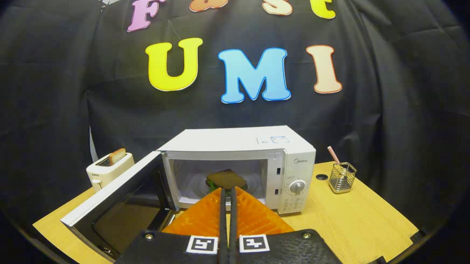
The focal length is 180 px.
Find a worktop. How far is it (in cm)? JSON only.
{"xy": [353, 221], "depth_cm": 31.5}
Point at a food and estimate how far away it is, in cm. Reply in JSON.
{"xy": [226, 180], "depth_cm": 54.2}
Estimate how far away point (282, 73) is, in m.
0.801
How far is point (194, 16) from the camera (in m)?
0.797
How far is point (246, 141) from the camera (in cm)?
47.8
